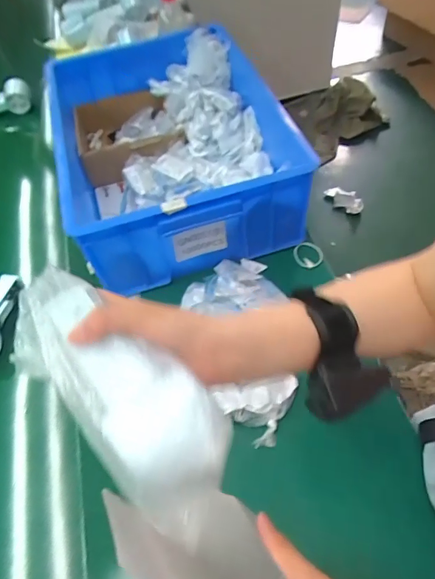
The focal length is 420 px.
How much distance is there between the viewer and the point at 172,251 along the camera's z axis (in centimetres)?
59.8

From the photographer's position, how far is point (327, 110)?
1.93 m

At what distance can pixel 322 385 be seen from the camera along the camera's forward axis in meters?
0.30

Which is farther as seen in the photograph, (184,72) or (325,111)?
(325,111)

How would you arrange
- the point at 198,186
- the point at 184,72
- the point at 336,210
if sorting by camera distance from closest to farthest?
the point at 198,186
the point at 184,72
the point at 336,210

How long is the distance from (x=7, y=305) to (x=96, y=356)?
1.446 ft

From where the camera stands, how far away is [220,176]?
27.86 inches

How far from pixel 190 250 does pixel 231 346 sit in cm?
37.3

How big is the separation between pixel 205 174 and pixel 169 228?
0.21 metres

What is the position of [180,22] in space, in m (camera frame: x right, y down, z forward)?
(-0.068, -0.495, 0.773)

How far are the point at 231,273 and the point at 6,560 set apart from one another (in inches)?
31.55

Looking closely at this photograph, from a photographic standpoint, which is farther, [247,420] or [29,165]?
[29,165]

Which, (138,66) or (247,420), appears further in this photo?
(138,66)

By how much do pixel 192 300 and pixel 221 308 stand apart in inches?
2.23

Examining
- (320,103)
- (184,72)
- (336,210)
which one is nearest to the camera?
(184,72)

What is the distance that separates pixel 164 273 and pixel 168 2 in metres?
0.51

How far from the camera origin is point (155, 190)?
27.81 inches

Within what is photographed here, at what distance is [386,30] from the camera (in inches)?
89.72

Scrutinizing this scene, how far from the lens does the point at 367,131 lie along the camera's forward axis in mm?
1991

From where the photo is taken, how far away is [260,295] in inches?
23.39

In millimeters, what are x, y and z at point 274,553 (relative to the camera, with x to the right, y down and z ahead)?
(40, 184, 291)

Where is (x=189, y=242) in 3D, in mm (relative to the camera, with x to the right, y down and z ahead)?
(-41, -70, 617)

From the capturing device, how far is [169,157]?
2.393 feet
